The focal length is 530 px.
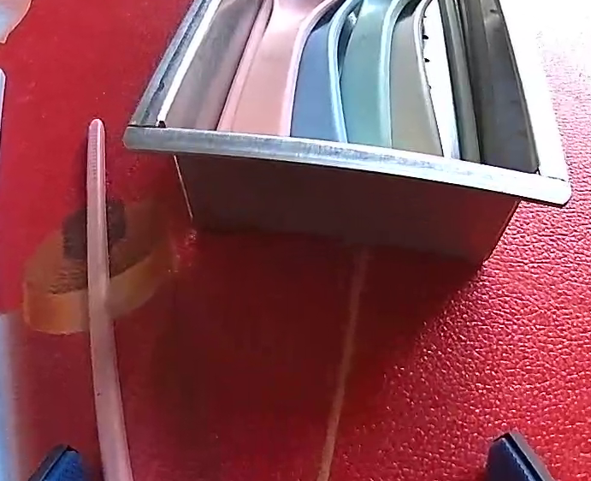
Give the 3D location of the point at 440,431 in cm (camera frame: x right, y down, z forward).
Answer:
(3.5, 4.4, 11.5)

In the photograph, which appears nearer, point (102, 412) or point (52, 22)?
point (102, 412)

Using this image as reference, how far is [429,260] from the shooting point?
0.461 ft

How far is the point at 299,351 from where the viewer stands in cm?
12.7

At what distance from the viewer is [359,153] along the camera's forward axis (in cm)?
10.7

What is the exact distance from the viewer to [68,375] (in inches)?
4.84

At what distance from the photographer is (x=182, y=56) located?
0.127m

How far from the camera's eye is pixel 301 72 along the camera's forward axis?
153mm

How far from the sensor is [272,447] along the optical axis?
4.48 inches

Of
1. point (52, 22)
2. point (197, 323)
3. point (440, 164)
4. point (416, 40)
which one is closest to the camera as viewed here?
point (440, 164)

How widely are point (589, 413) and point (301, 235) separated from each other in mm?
91

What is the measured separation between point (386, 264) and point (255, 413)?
0.053m

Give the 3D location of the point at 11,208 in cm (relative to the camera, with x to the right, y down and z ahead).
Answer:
(-9.1, -1.3, 15.3)

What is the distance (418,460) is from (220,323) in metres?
0.059

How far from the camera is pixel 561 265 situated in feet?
0.460

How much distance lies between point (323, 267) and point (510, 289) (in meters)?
0.052

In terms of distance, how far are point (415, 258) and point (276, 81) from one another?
0.208 feet

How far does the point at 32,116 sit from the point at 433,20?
0.525 feet

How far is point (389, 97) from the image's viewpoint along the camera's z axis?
0.149 meters

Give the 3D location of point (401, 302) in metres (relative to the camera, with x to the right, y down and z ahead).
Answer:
(0.027, 0.016, 0.134)

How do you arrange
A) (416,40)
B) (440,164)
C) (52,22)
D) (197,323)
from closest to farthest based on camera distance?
(440,164)
(197,323)
(416,40)
(52,22)

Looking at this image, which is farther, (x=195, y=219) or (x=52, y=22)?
(x=52, y=22)

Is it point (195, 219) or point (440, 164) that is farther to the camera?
point (195, 219)
